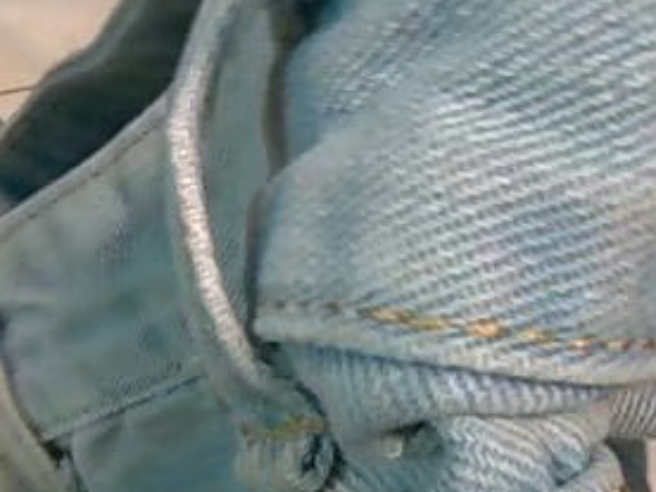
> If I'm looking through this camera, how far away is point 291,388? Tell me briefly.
Point 291,388 is at a depth of 2.9 in.
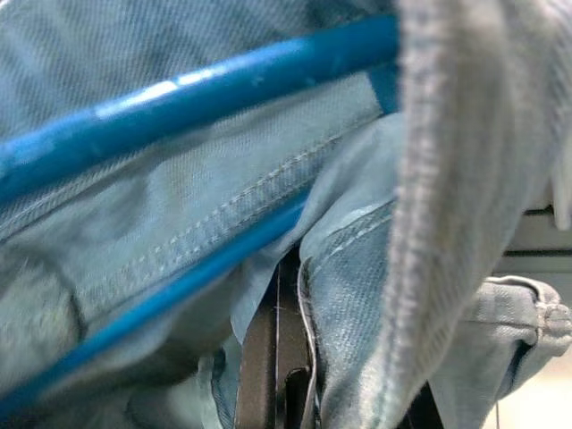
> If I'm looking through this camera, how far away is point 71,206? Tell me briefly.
Point 71,206 is at a depth of 3.5 in.
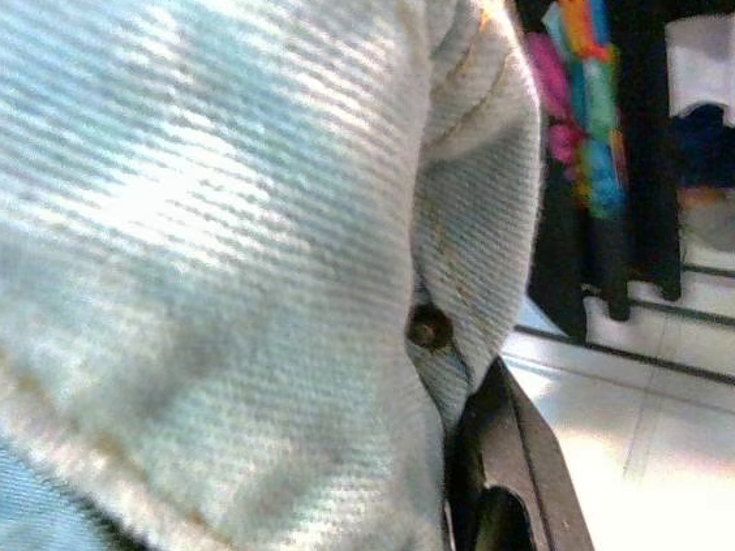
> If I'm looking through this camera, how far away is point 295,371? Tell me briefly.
Point 295,371 is at a depth of 2.4 in.
